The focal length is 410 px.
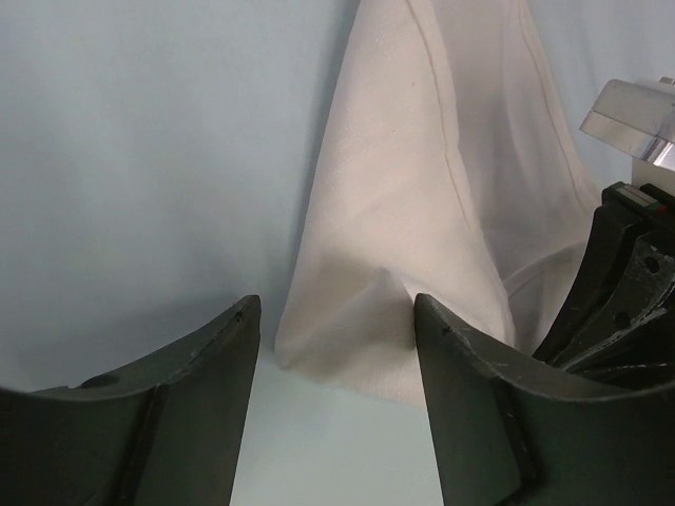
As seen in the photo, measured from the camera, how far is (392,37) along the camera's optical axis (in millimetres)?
198

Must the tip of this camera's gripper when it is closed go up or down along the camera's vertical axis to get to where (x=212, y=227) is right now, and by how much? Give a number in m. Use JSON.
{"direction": "up", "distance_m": 0.028}

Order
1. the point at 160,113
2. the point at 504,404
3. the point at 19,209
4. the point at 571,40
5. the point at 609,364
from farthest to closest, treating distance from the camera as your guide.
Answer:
1. the point at 571,40
2. the point at 609,364
3. the point at 160,113
4. the point at 19,209
5. the point at 504,404

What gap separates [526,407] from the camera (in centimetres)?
6.0

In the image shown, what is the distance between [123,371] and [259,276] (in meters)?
0.08

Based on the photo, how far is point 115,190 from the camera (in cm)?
13.0

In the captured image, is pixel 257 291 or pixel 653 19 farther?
pixel 653 19

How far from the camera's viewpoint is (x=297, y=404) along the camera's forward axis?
0.17 metres

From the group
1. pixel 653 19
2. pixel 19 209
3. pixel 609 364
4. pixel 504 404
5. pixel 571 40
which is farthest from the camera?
pixel 653 19

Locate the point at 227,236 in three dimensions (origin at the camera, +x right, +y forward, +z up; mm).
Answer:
(-42, 151, 7)

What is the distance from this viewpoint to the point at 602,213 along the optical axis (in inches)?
8.11

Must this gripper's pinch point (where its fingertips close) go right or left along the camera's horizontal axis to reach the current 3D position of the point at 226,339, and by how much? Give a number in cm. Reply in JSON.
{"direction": "left", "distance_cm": 2.7}

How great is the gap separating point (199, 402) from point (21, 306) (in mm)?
70

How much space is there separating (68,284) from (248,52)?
0.10 m

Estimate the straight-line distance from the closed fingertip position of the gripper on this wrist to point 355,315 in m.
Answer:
0.01

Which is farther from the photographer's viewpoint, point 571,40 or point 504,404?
point 571,40

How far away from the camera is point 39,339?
0.12 m

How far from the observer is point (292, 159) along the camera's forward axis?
16.8cm

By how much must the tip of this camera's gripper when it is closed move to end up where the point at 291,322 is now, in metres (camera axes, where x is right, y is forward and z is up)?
(-0.017, 0.010, -0.008)

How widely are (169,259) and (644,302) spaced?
0.685 feet

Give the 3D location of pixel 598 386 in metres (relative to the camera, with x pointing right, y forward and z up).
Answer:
(0.045, 0.071, -0.023)

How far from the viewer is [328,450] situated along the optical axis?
17.4 cm

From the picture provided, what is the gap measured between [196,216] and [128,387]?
8.4 cm

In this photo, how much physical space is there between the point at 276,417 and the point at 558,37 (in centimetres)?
32.6

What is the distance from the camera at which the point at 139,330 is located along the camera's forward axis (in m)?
0.13

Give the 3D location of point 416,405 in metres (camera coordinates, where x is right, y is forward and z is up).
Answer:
(0.036, 0.200, -0.072)

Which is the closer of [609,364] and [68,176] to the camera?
[68,176]
